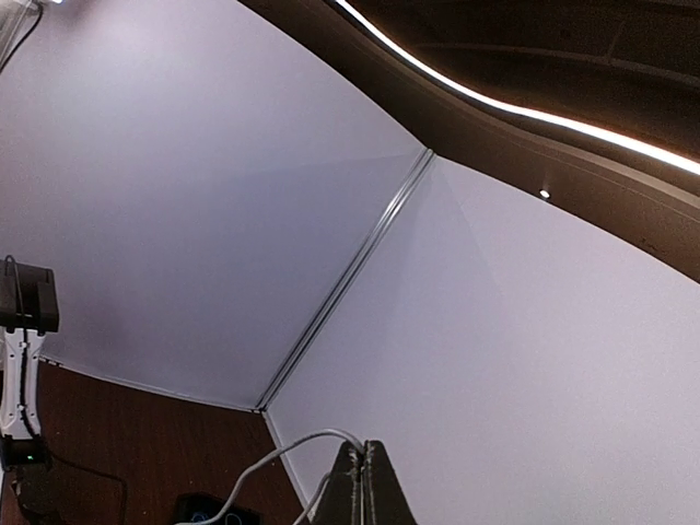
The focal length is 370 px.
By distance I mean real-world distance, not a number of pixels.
how far the spot at (626, 220) from the spot at (220, 331) Answer: Approx. 123.3 inches
depth of the spot at (261, 281) Answer: Approx. 36.8 inches
Check the photo: how much farther is the spot at (626, 220) than the spot at (220, 331)? Answer: Approx. 62.9 inches
